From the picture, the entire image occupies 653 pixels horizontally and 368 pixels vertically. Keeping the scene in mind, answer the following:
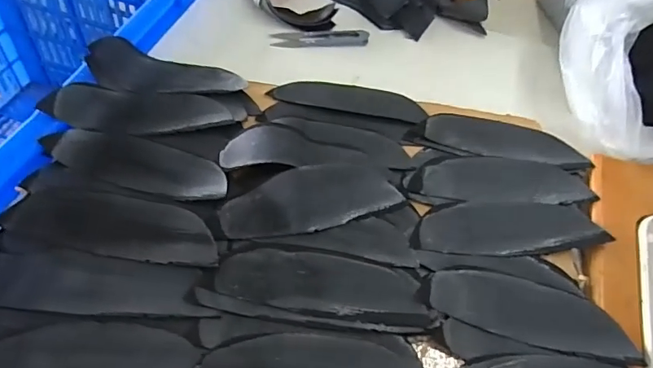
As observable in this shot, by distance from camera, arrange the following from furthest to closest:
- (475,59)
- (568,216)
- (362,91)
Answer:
(475,59) > (362,91) > (568,216)

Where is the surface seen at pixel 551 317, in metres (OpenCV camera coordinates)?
(0.153, 0.090, 0.319)

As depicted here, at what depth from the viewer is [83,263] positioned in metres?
0.30

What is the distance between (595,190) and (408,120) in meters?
0.16

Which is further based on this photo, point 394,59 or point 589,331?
point 394,59

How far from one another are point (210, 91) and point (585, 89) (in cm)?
33.2

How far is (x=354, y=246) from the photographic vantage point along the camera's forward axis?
13.12 inches

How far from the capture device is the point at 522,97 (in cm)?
47.8

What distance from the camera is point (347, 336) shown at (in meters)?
0.30

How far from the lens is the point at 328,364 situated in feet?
0.93

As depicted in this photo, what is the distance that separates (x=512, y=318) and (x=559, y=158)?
0.16 meters

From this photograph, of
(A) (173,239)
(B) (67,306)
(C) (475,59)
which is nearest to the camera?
(B) (67,306)

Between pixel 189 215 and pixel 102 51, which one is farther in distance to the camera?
pixel 102 51

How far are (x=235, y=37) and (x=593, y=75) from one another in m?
0.34

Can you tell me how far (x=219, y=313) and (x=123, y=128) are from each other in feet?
0.57

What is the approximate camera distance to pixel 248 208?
335mm

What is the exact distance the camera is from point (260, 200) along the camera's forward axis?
0.34 meters

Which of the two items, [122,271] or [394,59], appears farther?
[394,59]

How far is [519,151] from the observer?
1.321 feet

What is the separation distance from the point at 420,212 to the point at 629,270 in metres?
0.16

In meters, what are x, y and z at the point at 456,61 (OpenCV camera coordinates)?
(0.138, -0.130, 0.499)

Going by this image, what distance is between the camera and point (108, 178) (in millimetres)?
339

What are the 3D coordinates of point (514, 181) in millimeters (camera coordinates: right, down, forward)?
(153, -2, 383)
